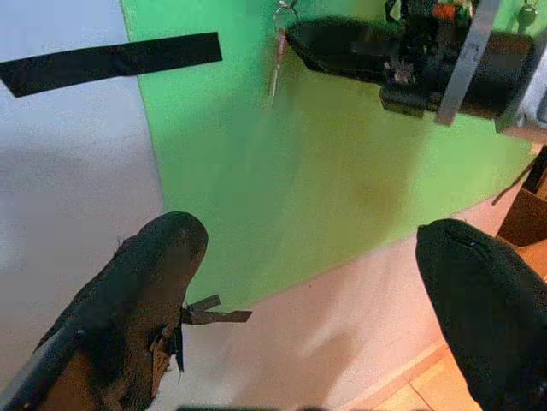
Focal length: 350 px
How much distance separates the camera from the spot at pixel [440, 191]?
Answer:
Approximately 18.0 in.
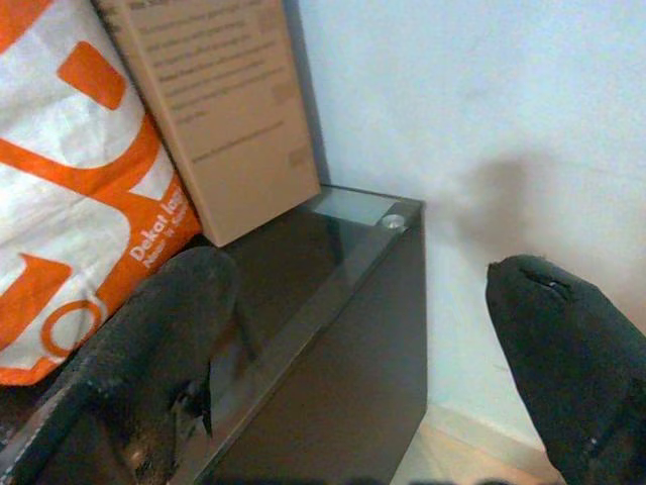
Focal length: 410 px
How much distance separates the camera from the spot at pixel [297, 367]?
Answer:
Approximately 14.8 in.
